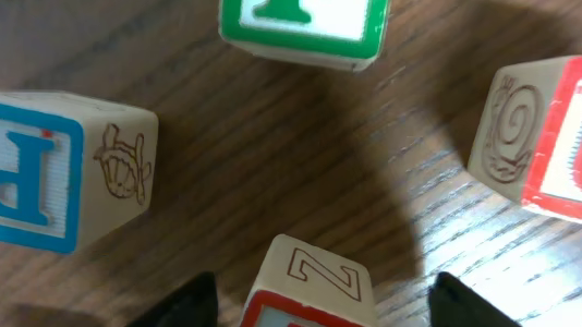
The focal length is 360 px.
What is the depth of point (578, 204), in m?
0.069
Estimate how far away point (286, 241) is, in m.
0.100
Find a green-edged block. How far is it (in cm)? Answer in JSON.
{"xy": [304, 16], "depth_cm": 6.4}
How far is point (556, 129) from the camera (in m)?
0.066
